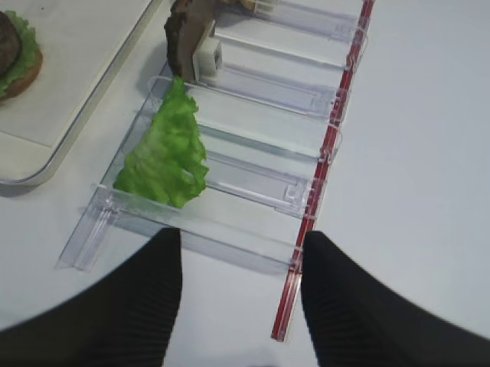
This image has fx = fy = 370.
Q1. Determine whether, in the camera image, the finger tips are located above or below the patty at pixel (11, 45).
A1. below

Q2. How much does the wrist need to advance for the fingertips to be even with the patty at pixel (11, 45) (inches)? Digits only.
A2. 10.7

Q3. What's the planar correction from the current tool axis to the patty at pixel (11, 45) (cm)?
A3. left: 22.1 / up: 4.8

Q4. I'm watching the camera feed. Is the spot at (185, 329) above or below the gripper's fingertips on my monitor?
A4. below

